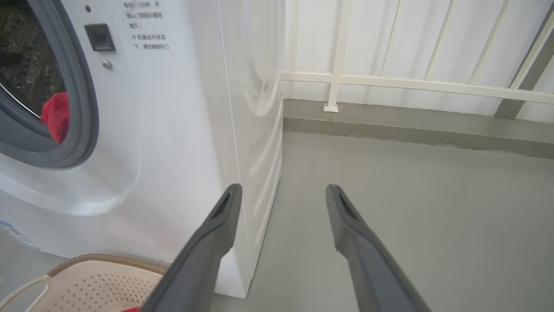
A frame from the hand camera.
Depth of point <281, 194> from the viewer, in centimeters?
71.2cm
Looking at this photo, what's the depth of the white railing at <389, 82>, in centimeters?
98.8cm
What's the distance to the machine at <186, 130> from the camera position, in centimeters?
20.0cm
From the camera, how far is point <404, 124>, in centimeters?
98.4cm
